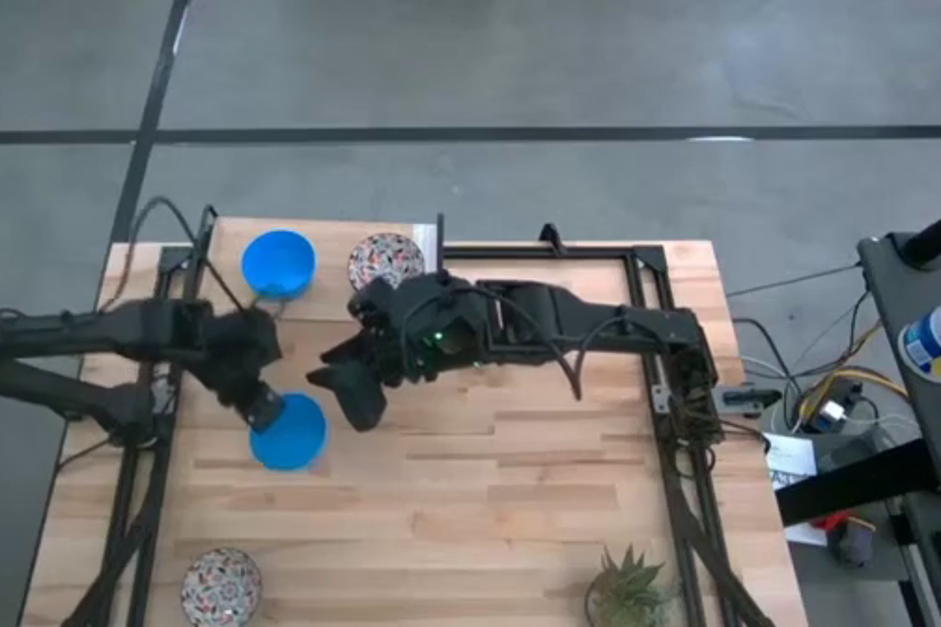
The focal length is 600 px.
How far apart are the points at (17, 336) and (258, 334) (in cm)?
26.6
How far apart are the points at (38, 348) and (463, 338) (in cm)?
48.8
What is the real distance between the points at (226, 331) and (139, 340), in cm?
9.9
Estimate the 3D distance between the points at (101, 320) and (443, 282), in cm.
42.3
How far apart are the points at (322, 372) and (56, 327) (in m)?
0.316
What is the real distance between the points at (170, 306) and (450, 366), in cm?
35.0
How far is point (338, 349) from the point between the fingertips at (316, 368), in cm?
3.3
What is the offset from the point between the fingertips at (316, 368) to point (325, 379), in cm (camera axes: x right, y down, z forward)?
1.5, 1.0, -3.5
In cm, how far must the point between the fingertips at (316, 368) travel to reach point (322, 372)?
4.0
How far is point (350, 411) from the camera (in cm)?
57.7
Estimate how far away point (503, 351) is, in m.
0.550
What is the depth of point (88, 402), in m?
0.853
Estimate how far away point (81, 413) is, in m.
0.864
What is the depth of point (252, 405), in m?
0.796
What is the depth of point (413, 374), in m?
0.620
